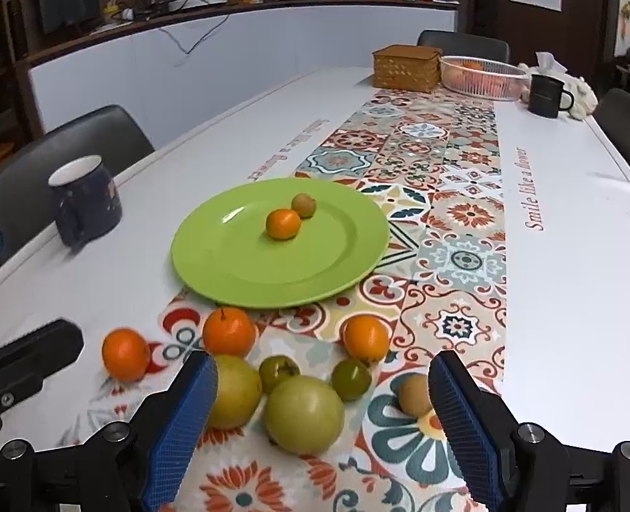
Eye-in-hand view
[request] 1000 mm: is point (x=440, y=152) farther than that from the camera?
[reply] no
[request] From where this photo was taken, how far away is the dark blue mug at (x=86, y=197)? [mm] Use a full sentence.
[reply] The camera's distance to the dark blue mug at (x=86, y=197) comes out to 402 mm.
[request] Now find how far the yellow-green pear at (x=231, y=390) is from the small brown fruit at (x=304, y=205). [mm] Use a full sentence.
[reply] As the crow flies, the small brown fruit at (x=304, y=205) to the yellow-green pear at (x=231, y=390) is 247 mm.
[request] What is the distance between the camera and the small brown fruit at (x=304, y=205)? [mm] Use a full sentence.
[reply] Measured from the camera, the small brown fruit at (x=304, y=205) is 419 mm away.
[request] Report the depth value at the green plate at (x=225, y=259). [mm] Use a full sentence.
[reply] The depth of the green plate at (x=225, y=259) is 379 mm.
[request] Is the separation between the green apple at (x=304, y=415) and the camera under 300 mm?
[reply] yes
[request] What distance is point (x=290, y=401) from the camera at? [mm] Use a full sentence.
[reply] Seen from the camera, point (x=290, y=401) lies at a depth of 212 mm.
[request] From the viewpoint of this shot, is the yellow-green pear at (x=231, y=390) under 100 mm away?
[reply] no
